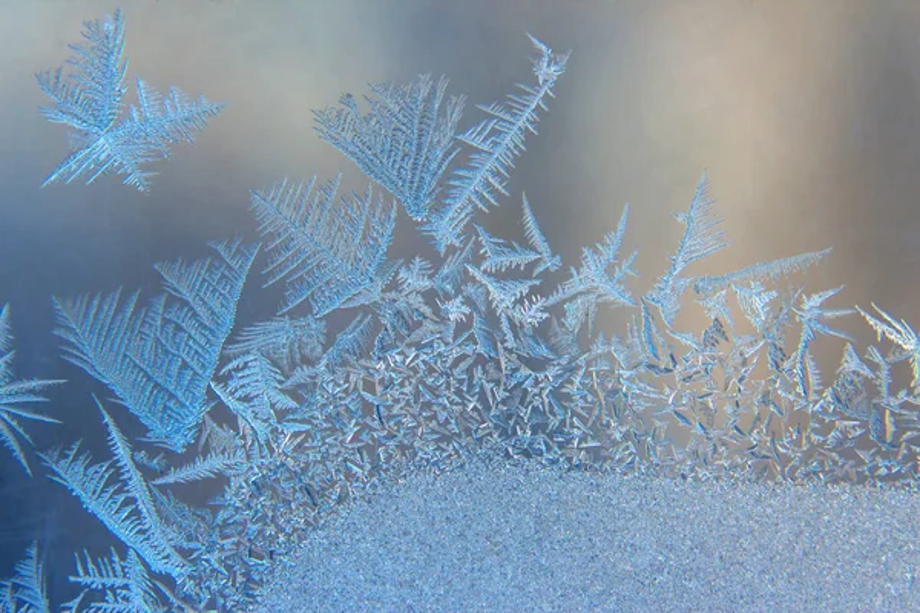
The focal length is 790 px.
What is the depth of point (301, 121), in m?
0.088
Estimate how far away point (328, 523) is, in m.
0.087
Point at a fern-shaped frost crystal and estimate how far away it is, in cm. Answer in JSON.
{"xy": [494, 150], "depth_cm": 8.8}
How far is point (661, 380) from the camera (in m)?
0.090
